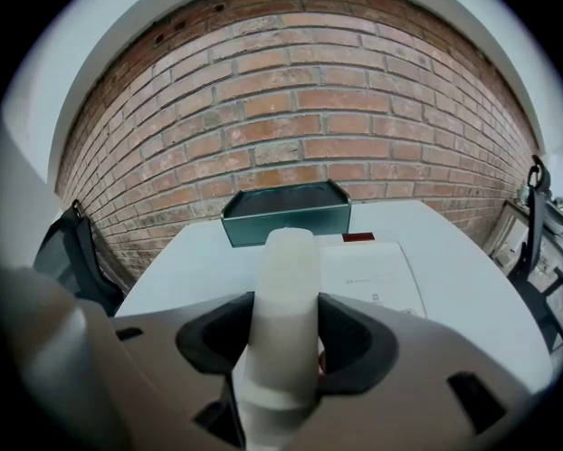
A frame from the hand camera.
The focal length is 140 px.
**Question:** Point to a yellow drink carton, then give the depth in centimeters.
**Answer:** No yellow drink carton in view, so I can't say.

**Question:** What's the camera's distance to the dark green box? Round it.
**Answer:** Close to 24 centimeters.

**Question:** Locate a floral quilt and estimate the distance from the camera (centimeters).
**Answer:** I can't find the floral quilt in this picture.

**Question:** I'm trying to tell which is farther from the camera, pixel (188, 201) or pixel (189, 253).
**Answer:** Farther: pixel (188, 201)

